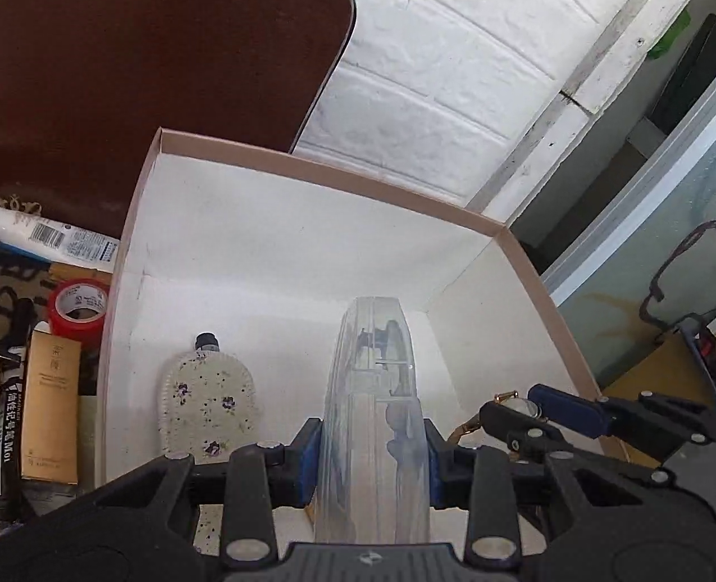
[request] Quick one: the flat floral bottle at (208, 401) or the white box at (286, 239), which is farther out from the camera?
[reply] The white box
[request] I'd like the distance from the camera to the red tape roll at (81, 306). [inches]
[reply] 8.6 inches
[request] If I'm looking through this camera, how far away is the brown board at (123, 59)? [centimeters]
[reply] 19.1 centimeters
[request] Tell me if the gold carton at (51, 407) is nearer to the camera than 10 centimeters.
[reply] No
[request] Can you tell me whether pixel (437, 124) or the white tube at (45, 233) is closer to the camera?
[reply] The white tube at (45, 233)
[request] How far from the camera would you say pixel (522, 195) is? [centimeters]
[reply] 39.1 centimeters
